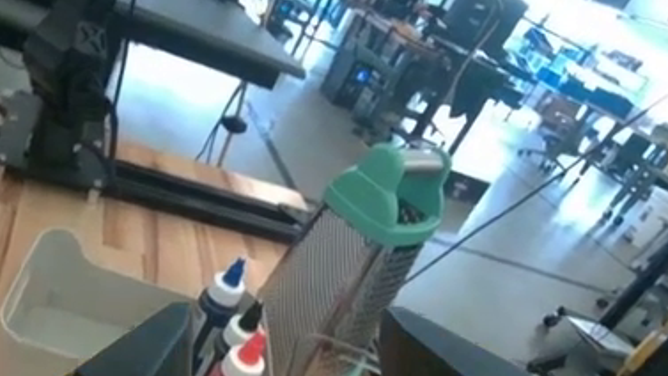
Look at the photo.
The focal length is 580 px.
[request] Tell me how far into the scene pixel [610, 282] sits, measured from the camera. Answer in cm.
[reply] 464 cm.
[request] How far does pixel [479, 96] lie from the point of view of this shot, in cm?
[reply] 484 cm.
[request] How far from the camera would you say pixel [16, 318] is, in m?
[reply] 0.40 m.
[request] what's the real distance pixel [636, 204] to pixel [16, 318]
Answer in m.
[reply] 5.29 m.
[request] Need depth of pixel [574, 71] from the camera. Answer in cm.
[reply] 520 cm.
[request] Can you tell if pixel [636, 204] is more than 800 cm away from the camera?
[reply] No.
